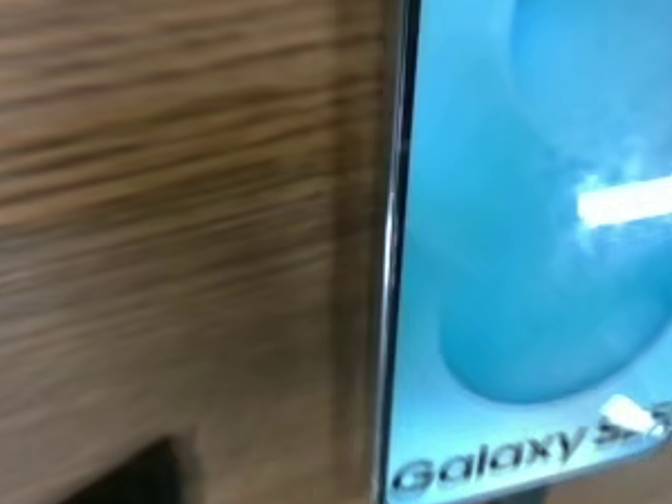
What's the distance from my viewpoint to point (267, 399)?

About 12.8 cm.

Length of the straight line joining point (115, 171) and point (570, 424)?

Straight line: 9.9 cm.

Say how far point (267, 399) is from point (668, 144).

Roughly 7.9 cm in a straight line.

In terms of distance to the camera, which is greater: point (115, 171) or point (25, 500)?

That would be point (25, 500).

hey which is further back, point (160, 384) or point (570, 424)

Point (570, 424), by depth.

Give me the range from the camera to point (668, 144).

Maybe 10.9 cm.

